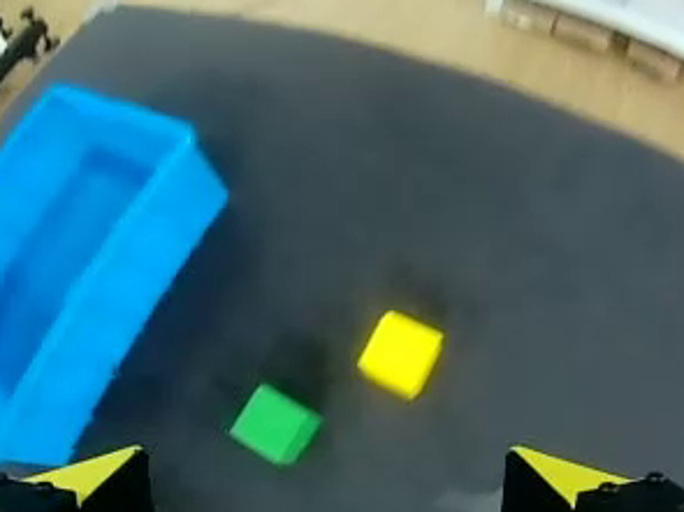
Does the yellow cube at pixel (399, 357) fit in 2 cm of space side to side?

no

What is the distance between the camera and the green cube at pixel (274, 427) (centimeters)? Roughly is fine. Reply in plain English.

The depth of the green cube at pixel (274, 427) is 23 cm.

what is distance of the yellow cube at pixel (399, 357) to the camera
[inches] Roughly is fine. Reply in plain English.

Along the camera's viewing axis, the yellow cube at pixel (399, 357) is 9 in out.

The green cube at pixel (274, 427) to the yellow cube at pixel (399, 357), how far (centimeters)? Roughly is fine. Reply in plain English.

The segment joining the green cube at pixel (274, 427) and the yellow cube at pixel (399, 357) has a length of 7 cm.

